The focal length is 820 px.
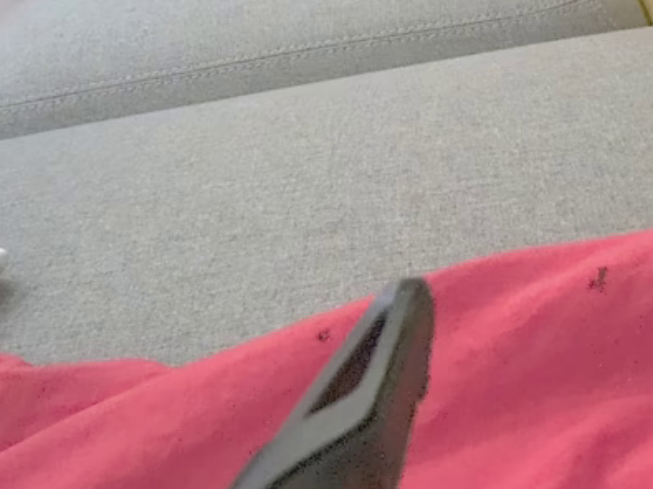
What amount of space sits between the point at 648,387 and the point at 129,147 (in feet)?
0.986

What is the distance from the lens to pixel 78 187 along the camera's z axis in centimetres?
39.3

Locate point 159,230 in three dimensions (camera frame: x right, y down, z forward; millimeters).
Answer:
(-59, -5, 337)

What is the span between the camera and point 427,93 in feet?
1.289

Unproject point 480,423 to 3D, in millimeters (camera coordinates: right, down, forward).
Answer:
(37, 44, 200)

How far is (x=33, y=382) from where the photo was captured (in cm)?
24.4

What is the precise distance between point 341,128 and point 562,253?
0.186 metres

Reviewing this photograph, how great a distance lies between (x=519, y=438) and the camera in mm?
196

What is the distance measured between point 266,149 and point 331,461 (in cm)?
30.2

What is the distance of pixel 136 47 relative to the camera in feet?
2.164

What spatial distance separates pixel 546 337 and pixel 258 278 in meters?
0.118

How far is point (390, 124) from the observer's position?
366 millimetres

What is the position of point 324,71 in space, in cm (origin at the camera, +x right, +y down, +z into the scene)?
(0.0, -12.5, 61.7)

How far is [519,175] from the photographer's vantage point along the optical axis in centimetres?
29.7

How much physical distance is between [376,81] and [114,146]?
0.412 feet

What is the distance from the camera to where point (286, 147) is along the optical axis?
37.1 cm

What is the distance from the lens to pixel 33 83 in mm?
668

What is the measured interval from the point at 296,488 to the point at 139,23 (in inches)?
25.22
